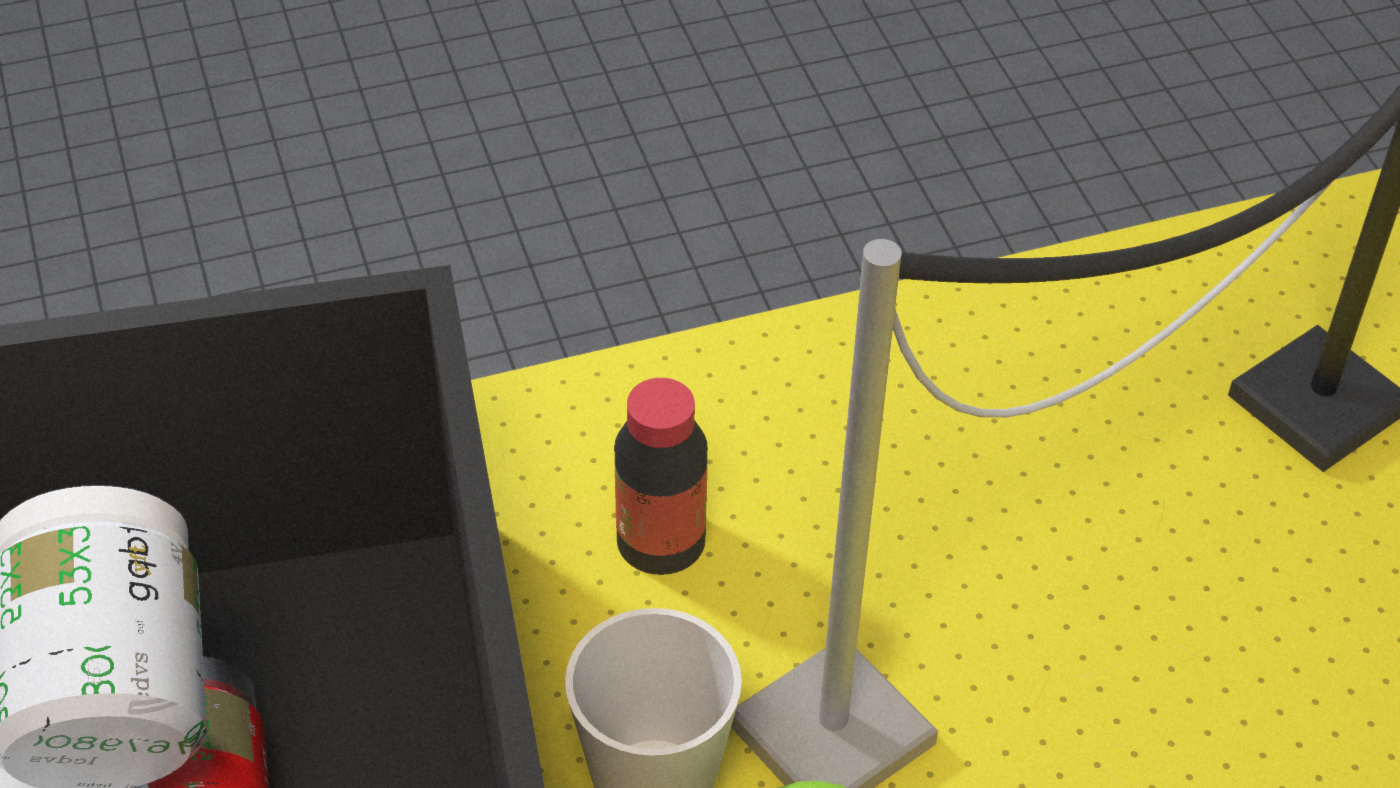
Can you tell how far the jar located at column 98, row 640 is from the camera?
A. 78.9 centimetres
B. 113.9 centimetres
A

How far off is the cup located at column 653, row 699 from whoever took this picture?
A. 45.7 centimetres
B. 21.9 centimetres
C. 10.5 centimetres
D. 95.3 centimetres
D

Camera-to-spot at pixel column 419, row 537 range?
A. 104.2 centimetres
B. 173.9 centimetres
A

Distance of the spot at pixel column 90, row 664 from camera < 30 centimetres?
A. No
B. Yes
A

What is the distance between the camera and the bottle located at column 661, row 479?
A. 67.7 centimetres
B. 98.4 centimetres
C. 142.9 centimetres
B

